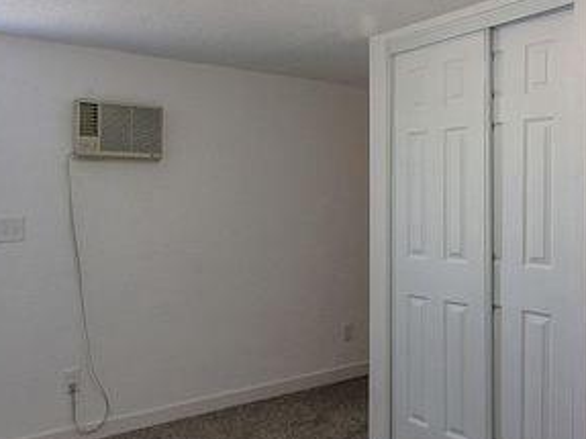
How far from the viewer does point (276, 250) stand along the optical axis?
14.0 ft

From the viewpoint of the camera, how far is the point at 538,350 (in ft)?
7.84

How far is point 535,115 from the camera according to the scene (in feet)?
7.79

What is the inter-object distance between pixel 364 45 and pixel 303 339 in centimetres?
213

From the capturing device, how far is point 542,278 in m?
2.36

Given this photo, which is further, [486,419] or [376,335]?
[376,335]

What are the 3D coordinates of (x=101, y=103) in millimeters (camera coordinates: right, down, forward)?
(-1032, -652, 3601)

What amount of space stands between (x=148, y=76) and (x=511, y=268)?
8.07ft

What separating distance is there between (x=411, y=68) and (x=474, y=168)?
0.68m

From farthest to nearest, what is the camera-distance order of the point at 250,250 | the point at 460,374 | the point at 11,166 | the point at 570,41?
the point at 250,250, the point at 11,166, the point at 460,374, the point at 570,41

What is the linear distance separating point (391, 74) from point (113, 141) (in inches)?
64.3

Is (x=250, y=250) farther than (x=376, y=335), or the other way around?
(x=250, y=250)

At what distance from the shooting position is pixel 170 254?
3.90 meters

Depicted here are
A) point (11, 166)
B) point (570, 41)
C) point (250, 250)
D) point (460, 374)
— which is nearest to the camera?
point (570, 41)

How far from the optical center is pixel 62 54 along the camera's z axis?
357 cm

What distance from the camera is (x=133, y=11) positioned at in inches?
114

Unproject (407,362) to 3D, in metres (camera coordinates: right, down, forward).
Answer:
(0.61, 0.74, 3.04)

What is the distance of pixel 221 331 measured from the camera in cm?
405

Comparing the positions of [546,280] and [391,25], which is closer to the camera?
[546,280]

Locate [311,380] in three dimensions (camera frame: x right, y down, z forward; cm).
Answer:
(16, 116, 436)

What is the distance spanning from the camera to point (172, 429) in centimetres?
371

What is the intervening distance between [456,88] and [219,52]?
1.53 meters

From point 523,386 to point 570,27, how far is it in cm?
151
